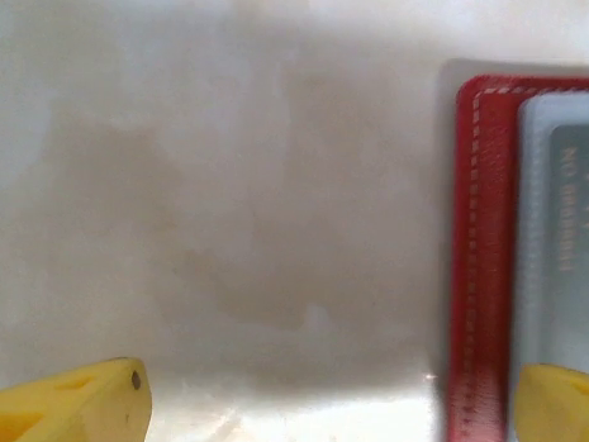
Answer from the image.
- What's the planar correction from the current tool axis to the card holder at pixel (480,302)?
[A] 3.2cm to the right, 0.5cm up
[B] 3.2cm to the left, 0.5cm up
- [A]
